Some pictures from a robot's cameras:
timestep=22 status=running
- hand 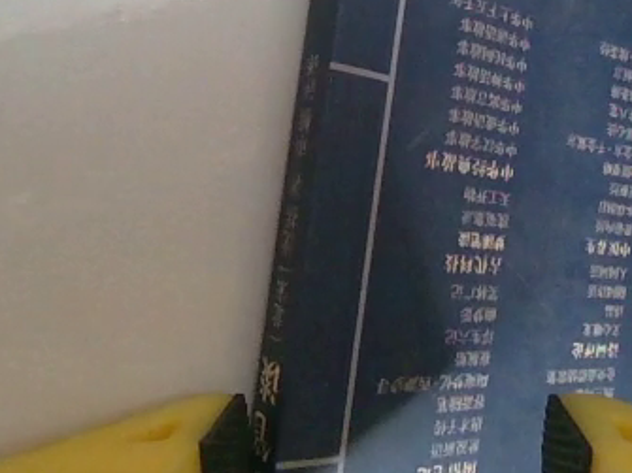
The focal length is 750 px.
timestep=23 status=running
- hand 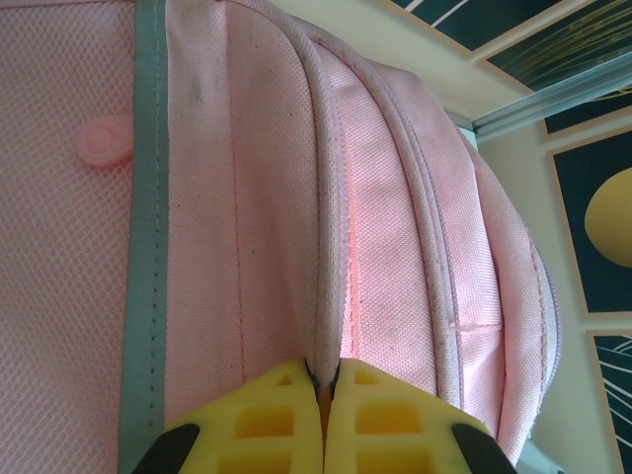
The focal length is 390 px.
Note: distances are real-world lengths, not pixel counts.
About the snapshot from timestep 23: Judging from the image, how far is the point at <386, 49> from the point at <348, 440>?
approximately 0.564 metres
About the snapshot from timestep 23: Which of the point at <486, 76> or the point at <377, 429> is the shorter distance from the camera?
the point at <377, 429>
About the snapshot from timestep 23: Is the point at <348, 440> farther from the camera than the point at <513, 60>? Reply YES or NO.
NO
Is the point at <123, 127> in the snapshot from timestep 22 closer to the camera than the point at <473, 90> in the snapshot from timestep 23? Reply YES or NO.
YES
